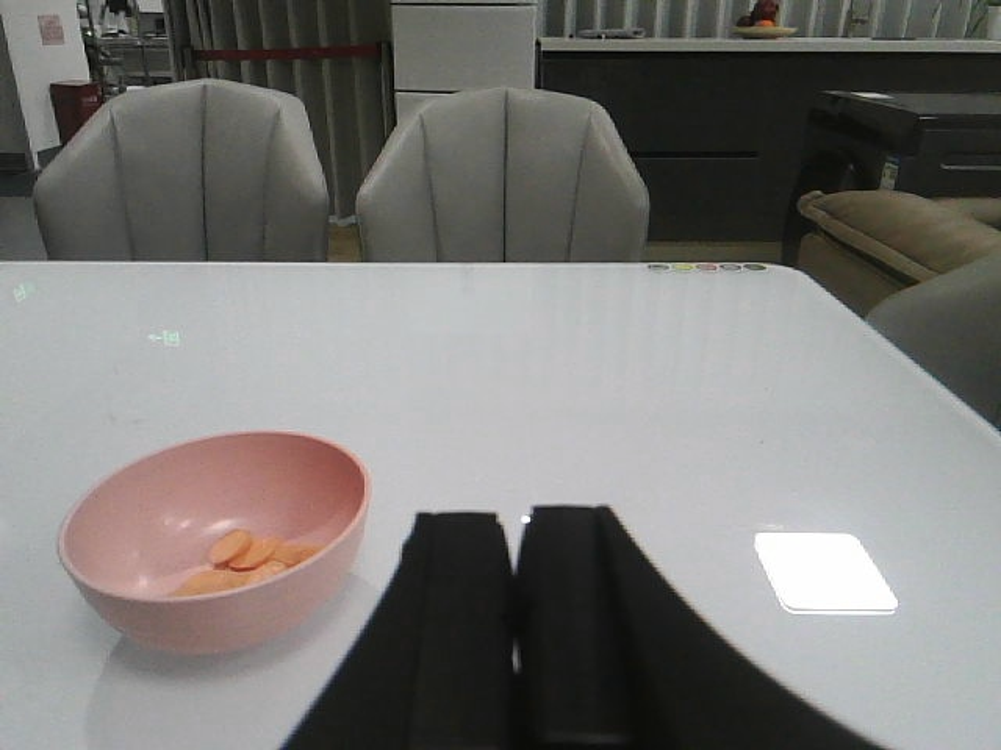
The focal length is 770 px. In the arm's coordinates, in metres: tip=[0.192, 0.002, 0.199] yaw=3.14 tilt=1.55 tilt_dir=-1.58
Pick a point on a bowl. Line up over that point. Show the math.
Bowl: pixel (141, 532)
Going straight down, the gripper lands at: (515, 568)
Error right in the image ≈ -0.186 m
Error up in the image ≈ 0.227 m
Image right, in the arm's axes = (cos(yaw), sin(yaw)) = (cos(3.14), sin(3.14)) = (-1.000, 0.002)
Image up, in the arm's axes = (-sin(yaw), cos(yaw)) = (-0.002, -1.000)
Move = error right × image right + error up × image up = -0.186 × (-1.000, 0.002) + 0.227 × (-0.002, -1.000) = (0.186, -0.227) m
Target = tip + move = (0.192, 0.002) + (0.186, -0.227) = (0.378, -0.225) m
Length of the move = √(0.186² + (-0.227)²) = 0.293 m
Lined up already (within 0.02 m)? 0.293 ≥ 0.02, so no
